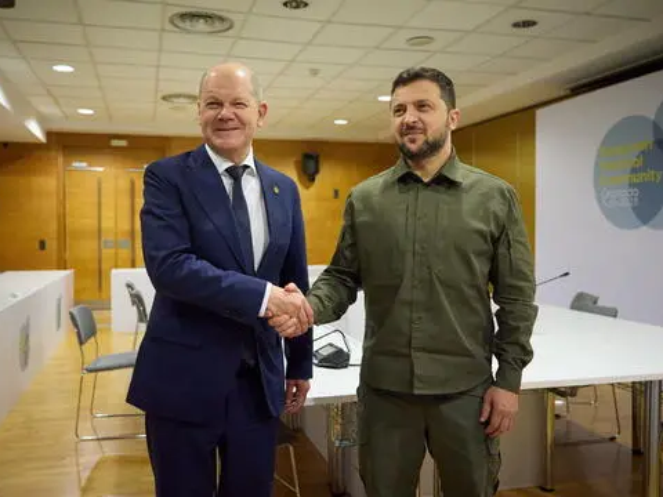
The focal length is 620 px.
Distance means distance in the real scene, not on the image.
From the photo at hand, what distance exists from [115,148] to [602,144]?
779cm

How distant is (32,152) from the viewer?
10168mm

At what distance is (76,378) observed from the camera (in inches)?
216

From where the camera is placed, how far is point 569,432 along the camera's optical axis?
13.4 ft

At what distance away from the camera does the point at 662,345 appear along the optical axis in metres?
2.98

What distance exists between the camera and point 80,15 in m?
4.72

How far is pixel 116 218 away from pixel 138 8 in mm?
6509

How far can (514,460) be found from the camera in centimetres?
316

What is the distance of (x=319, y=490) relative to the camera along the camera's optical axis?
3175mm

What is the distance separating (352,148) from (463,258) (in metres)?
10.1

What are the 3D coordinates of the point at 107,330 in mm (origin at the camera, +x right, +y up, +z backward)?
(-2984, -1093, -8179)

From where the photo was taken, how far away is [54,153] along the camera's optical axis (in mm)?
10274

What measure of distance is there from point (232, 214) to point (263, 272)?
0.58 ft

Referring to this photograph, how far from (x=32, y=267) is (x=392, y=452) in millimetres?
9955

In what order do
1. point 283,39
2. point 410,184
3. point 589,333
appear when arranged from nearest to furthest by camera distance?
point 410,184 < point 589,333 < point 283,39

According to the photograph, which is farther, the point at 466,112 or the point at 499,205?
the point at 466,112

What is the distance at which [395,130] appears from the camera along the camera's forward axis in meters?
1.75

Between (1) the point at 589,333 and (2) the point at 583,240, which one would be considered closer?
(1) the point at 589,333

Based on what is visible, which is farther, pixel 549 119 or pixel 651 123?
pixel 549 119

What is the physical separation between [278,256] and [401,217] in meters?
0.38

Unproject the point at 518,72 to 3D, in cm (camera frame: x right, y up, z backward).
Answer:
(201, 190, -668)

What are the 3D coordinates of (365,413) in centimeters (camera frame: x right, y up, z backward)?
(10, -48, -179)

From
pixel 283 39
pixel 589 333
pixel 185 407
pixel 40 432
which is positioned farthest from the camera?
pixel 283 39
